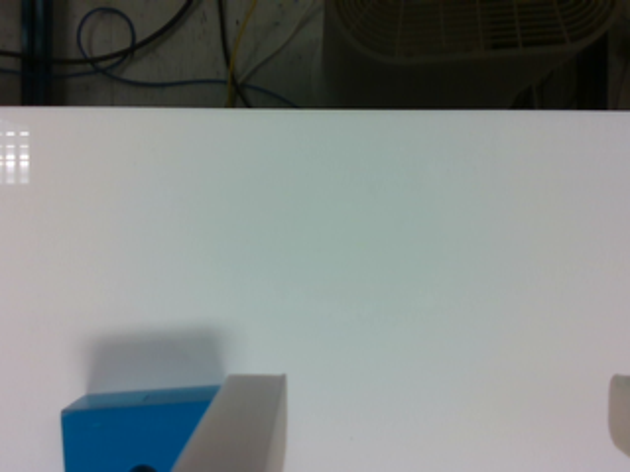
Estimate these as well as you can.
Question: How far apart, point to point, are point [282, 44] and point [54, 392]?
[a] 40 inches
[b] 13 inches
[c] 72 inches
[d] 23 inches
Answer: a

Question: Tell me which of point [217, 83] and point [54, 392] sits nearer to the lens.
[a] point [217, 83]
[b] point [54, 392]
Answer: b

Question: Can you estimate how far point [235, 219] is from point [503, 388]?
[a] 6 inches
[b] 10 inches
[c] 4 inches
[d] 16 inches
Answer: a

Question: what is distance of point [282, 44] to the camera
[a] 219 inches
[b] 102 inches
[c] 48 inches
[d] 467 inches
Answer: c

Question: How far is point [577, 213] from point [65, 44]?
[a] 46 inches
[b] 72 inches
Answer: a

Question: Please report the distance between the lens and point [235, 219].
[a] 12 inches
[b] 20 inches
[c] 7 inches
Answer: a

Question: How far away from the viewer does point [65, 44] sit?
[a] 48 inches
[b] 93 inches
Answer: a

